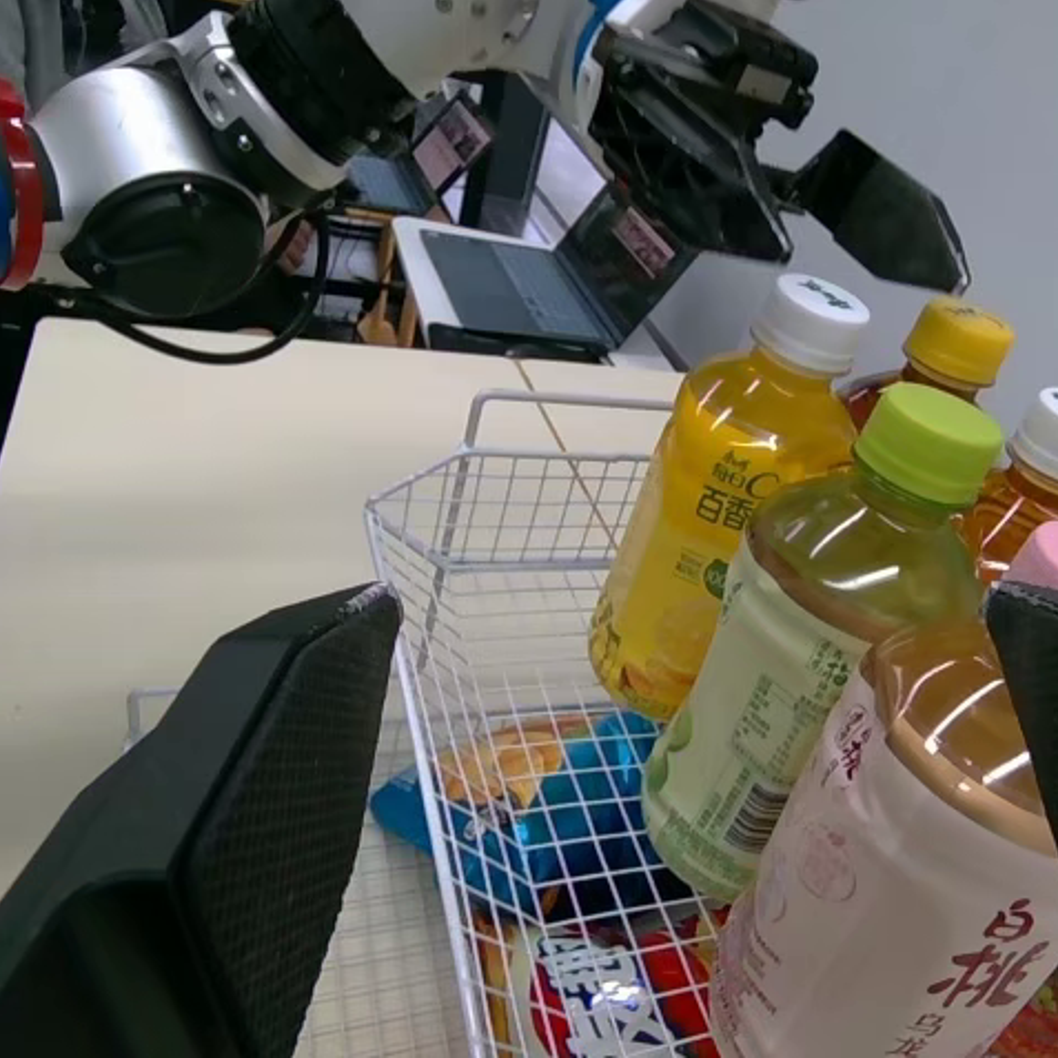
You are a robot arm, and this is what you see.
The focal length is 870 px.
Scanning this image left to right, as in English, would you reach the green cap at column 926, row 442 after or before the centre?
after
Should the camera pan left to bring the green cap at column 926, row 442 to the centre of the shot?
no
